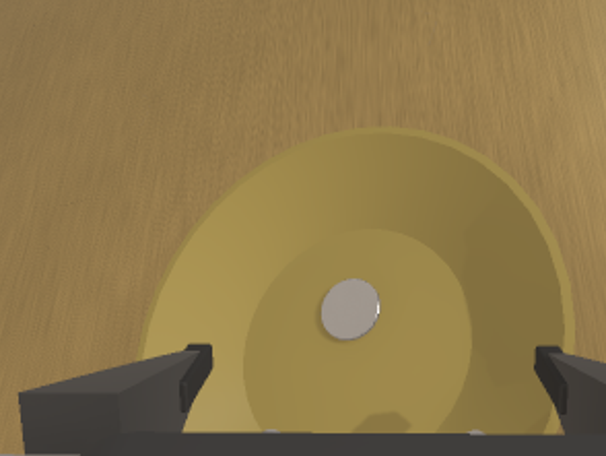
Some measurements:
What distance separates the plate at [423, 265] from the camera?
Answer:
8.8 inches
Please estimate how far the coin at [351, 310] lies from the plate at [423, 265].
Answer:
1.2 inches
the coin at [351, 310] or the spot at pixel [5, 391] nearer to camera
Answer:
The coin at [351, 310]
Estimate the distance that separates the spot at pixel [277, 228] and the spot at pixel [5, 391].
Answer:
6.0 inches
For this photo, is the spot at pixel [145, 184] or the spot at pixel [3, 71] closer to the camera?
Answer:
The spot at pixel [145, 184]
Work out how far the spot at pixel [52, 184] is from the camera's viewpoint.
Answer:
13.9 inches
Measure the spot at pixel [52, 184] to the spot at pixel [3, 71], straight line.
Answer:
5.0 inches
